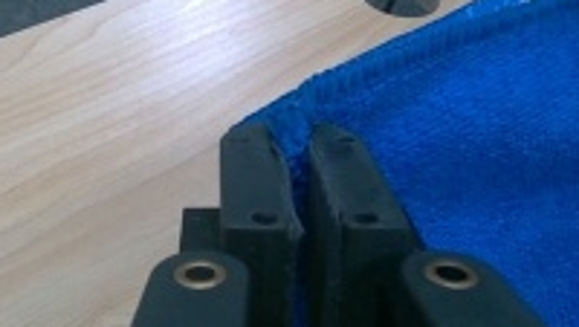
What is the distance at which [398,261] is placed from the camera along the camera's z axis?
80 millimetres

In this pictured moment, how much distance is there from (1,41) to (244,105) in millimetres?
134

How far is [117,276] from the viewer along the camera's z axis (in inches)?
9.32

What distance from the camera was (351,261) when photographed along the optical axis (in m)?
0.080

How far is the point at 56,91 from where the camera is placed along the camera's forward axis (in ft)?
0.969

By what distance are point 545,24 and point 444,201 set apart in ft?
0.155

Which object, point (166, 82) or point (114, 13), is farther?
point (114, 13)

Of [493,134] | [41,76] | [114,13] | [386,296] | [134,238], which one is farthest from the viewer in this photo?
[114,13]

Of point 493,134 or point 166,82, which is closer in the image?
point 493,134

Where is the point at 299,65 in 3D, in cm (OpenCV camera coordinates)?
(0.4, -5.2, 33.0)

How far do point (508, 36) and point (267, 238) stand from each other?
86mm

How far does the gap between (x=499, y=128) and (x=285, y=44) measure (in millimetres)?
219

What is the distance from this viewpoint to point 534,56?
0.457 ft

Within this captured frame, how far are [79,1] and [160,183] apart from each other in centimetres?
112.2

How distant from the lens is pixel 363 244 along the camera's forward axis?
0.079 meters

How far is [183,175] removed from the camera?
27.3 centimetres

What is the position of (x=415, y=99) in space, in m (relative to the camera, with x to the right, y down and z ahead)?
(0.025, -0.013, 0.128)

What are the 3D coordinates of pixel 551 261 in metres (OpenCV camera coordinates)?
(0.053, 0.020, 0.137)

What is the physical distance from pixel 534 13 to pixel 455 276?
0.292 ft

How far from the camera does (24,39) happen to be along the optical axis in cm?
31.7

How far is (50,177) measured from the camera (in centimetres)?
26.2

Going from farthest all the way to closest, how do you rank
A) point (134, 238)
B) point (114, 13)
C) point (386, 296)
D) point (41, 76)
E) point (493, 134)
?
point (114, 13) > point (41, 76) > point (134, 238) > point (493, 134) > point (386, 296)

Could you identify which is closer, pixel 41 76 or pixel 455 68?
pixel 455 68
